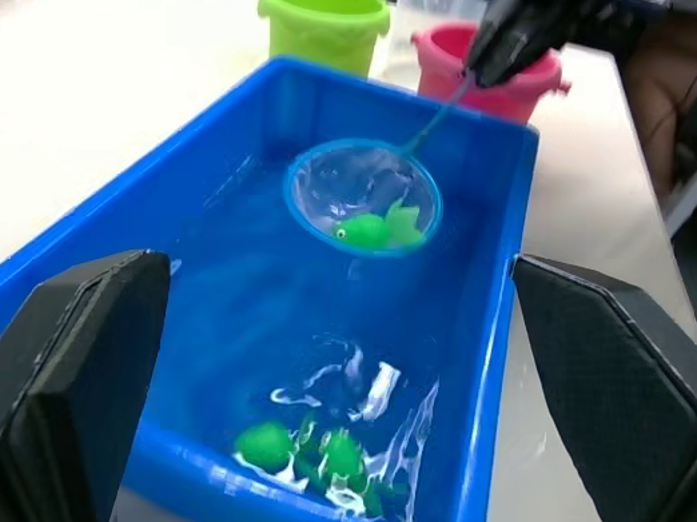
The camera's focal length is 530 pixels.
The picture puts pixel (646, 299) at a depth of 7.3 cm.
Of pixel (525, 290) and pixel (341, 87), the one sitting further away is pixel (341, 87).
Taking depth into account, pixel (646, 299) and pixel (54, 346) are 7.6 cm apart.
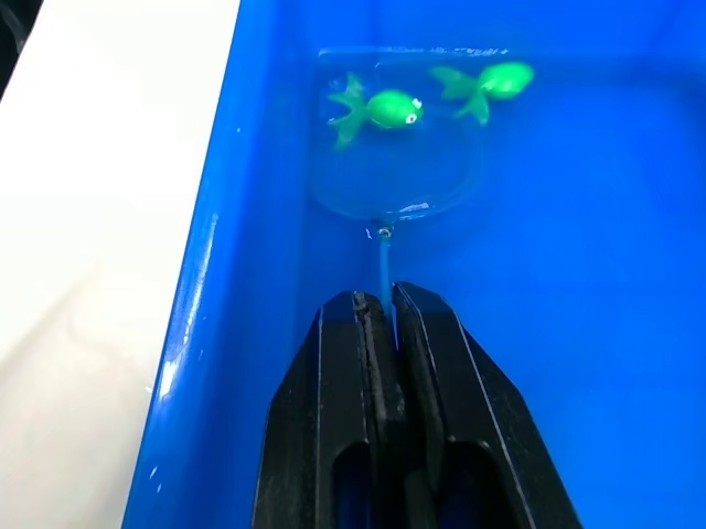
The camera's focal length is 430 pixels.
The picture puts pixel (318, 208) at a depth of 16.8 cm.
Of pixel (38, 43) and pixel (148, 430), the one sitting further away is pixel (38, 43).
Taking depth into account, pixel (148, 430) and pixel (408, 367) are 4.5 cm apart.
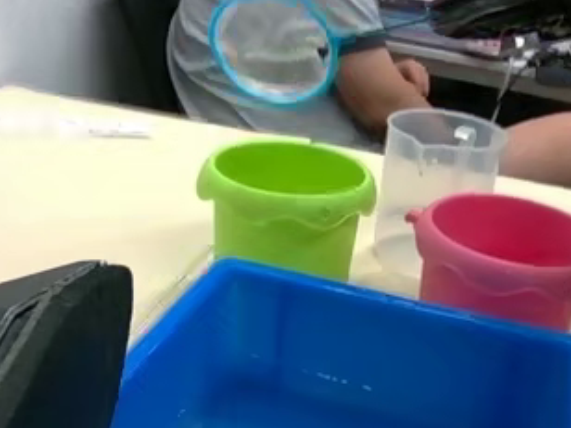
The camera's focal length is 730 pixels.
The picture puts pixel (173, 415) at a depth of 35.1 cm.
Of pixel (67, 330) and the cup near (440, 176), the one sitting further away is the cup near (440, 176).
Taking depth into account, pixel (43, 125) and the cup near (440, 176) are 49.6 cm apart.
